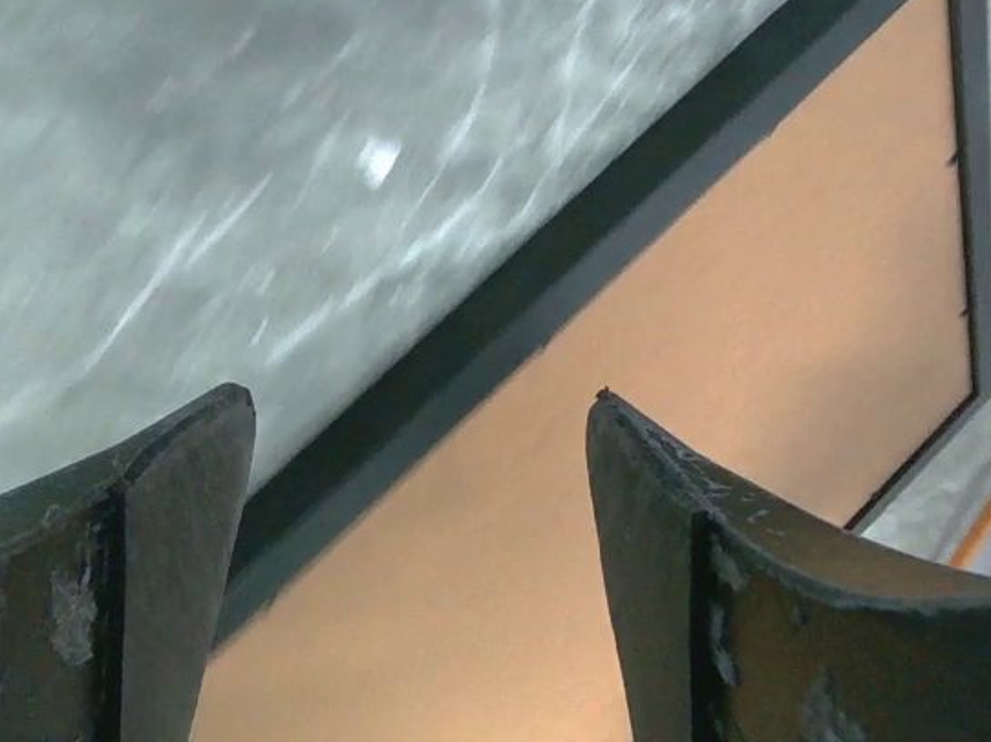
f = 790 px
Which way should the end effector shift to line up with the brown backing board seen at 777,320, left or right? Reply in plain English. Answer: For the brown backing board seen at 777,320, it's right.
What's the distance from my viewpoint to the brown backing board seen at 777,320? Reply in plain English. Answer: Its depth is about 34.9 centimeters.
